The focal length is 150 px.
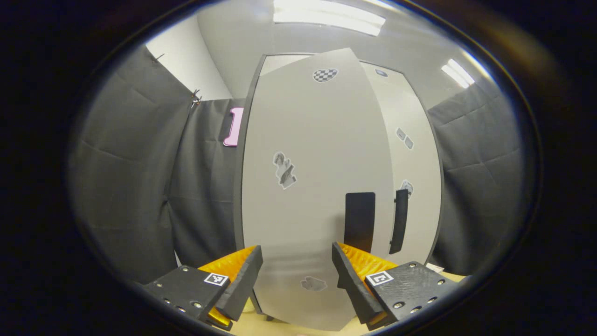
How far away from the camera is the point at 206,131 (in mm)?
821

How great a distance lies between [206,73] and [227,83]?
876 mm

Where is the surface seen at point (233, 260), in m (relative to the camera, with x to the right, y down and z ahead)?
(-0.058, 0.092, 0.100)

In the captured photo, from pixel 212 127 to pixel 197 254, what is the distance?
922 millimetres

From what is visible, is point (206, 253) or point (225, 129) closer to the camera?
point (206, 253)

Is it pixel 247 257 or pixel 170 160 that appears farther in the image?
pixel 170 160

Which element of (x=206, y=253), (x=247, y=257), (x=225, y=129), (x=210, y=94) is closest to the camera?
(x=247, y=257)

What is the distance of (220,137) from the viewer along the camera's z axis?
836mm

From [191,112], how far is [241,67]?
2150 millimetres

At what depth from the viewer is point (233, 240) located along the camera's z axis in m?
0.652

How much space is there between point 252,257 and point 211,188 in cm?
74.7

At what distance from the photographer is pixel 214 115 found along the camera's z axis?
2.903 ft

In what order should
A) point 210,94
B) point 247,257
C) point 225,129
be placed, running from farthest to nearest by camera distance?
point 210,94
point 225,129
point 247,257

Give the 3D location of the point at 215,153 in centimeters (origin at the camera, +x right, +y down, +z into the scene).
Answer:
(-49.6, -11.0, 78.9)

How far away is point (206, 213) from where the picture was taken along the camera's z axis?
66.8cm

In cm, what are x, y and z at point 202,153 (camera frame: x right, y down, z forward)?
(-58.3, -10.9, 76.7)

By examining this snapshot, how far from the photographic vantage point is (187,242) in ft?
1.916

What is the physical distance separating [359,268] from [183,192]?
0.916m

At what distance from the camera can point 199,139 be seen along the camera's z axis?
792mm

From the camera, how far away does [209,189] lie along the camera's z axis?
0.714m

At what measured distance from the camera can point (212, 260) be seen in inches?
23.32
